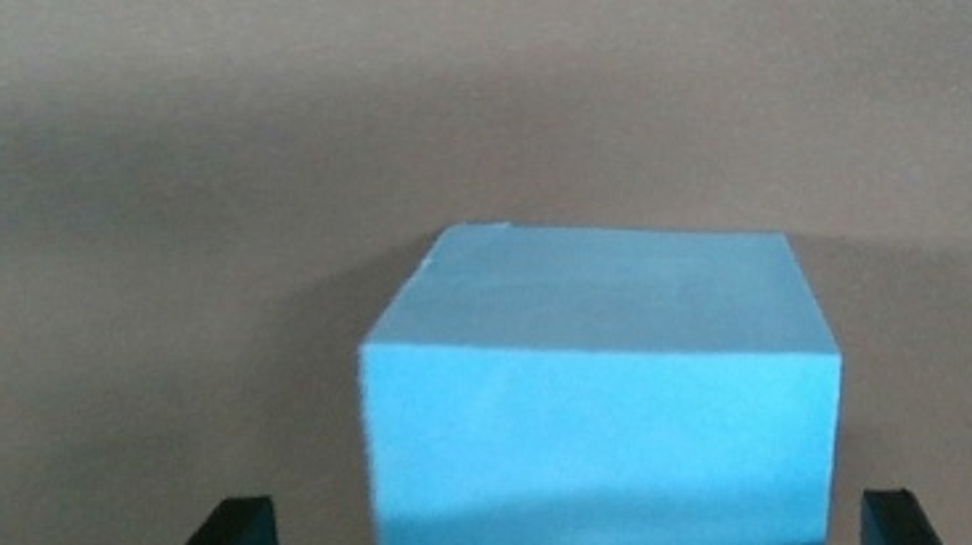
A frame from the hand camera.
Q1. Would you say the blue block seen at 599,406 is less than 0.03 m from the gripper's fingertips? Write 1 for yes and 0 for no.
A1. 0

